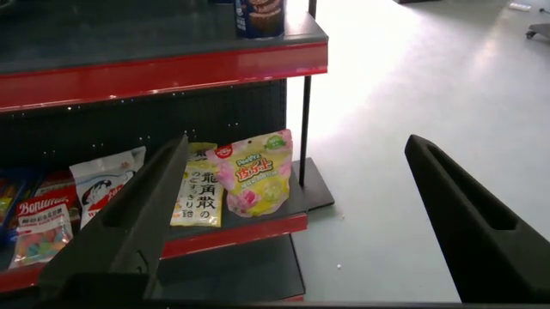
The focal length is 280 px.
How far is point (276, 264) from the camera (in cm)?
99.3
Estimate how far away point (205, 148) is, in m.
0.798
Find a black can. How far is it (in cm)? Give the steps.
Position in the image: (264, 29)
Edge pixels: (235, 19), (284, 19)
Apparent size = 284 - 235 = 49 px
True size: about 6.0 cm
Distance = focal length * true size / apparent size = 280 * 6.0 / 49 = 34.3 cm
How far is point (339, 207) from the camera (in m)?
1.370
